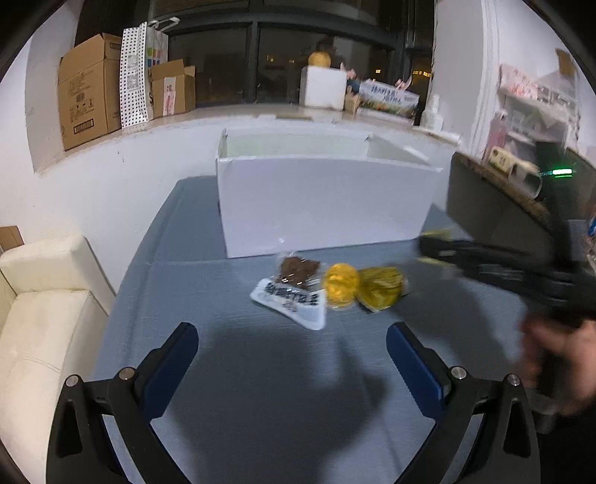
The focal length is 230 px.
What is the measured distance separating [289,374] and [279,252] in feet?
0.484

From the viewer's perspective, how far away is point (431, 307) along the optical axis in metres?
0.224

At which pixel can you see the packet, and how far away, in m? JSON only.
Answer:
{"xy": [294, 294], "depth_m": 0.223}

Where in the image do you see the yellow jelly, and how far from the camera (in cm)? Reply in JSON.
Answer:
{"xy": [341, 285], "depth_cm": 21.5}

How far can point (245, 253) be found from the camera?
0.261 meters

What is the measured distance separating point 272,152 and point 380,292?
305mm

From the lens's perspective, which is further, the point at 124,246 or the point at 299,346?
the point at 124,246

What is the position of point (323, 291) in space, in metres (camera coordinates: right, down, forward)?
(0.029, 0.033, 0.224)

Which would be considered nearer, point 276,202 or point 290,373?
point 290,373

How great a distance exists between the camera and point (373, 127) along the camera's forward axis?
1.655 ft

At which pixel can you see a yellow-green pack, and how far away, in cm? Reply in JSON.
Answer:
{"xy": [382, 287], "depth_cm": 20.5}

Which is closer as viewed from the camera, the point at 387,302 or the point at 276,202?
the point at 387,302

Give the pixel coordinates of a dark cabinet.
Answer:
[495,216]

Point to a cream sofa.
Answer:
(41, 298)

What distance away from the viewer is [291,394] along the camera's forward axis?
0.153m

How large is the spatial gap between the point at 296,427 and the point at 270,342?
0.077m

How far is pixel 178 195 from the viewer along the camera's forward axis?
1.266ft

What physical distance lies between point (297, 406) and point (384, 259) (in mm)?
209

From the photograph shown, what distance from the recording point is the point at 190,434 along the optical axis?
0.118 metres

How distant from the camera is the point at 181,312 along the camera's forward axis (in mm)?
200

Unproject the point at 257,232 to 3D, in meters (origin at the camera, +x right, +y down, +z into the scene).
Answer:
(-0.040, -0.027, 0.245)

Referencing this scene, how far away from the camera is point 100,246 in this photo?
0.534 metres

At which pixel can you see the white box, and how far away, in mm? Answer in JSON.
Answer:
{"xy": [320, 209], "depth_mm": 244}
